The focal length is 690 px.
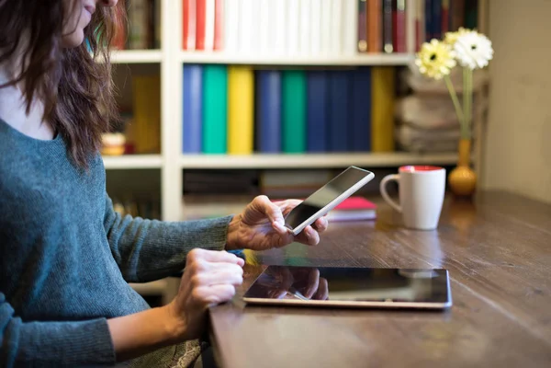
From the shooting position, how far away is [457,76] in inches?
79.6

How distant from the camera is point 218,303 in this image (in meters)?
0.81

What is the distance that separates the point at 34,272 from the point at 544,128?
1.41 m

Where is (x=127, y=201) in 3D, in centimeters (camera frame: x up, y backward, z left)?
(-6, -227, 49)

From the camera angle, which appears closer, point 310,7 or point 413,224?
point 413,224

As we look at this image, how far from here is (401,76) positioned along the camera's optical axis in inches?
84.0

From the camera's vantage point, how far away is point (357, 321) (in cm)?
74

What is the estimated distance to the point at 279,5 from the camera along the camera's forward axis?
203 centimetres

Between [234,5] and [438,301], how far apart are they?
142 centimetres

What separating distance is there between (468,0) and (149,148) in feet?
3.59

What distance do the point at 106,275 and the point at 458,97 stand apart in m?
1.39

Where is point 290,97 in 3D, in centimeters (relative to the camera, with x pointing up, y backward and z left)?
(26, -209, -5)

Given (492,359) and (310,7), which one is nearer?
(492,359)

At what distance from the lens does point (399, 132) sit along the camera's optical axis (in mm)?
2121

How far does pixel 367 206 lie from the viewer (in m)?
1.49

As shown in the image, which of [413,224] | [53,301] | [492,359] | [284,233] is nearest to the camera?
[492,359]

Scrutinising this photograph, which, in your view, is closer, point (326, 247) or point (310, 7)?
point (326, 247)

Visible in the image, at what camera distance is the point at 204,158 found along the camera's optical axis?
2035 mm

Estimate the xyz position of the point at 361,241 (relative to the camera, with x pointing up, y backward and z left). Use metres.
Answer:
(-0.10, -1.24, -0.15)

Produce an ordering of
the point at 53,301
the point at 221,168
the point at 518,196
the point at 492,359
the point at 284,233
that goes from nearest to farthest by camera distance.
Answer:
the point at 492,359
the point at 53,301
the point at 284,233
the point at 518,196
the point at 221,168

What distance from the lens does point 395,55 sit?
2035 mm

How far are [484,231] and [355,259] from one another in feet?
1.17

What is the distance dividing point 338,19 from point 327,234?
0.93 metres
